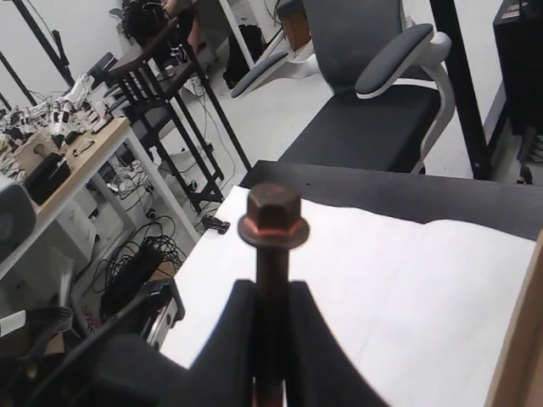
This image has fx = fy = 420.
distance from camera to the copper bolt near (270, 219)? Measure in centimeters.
9.4

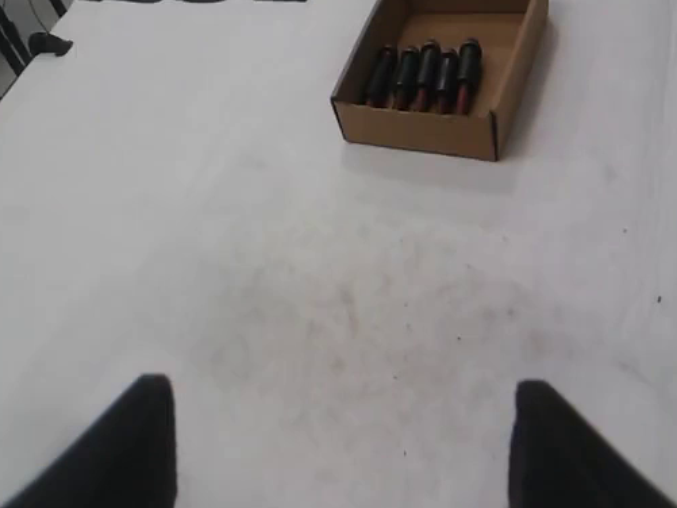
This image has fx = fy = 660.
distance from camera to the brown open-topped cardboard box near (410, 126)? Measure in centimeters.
46.2

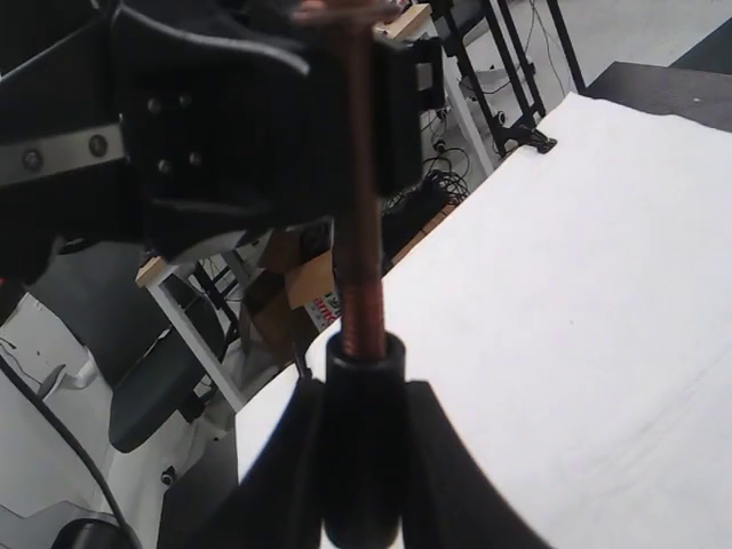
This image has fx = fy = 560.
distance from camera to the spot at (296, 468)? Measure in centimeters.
8.6

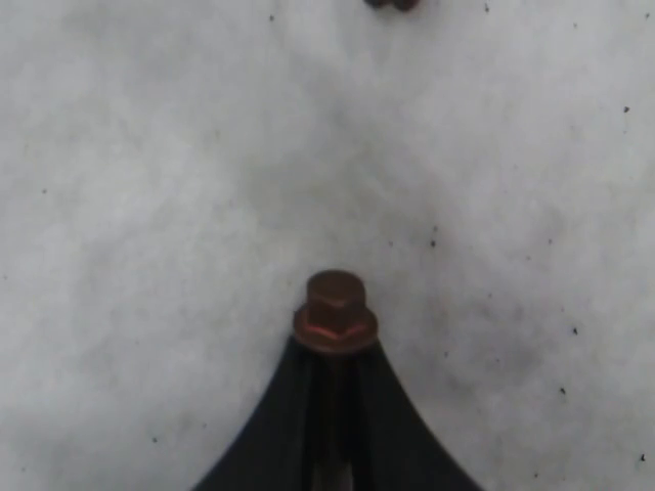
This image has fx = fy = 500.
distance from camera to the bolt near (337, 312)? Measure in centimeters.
9.6

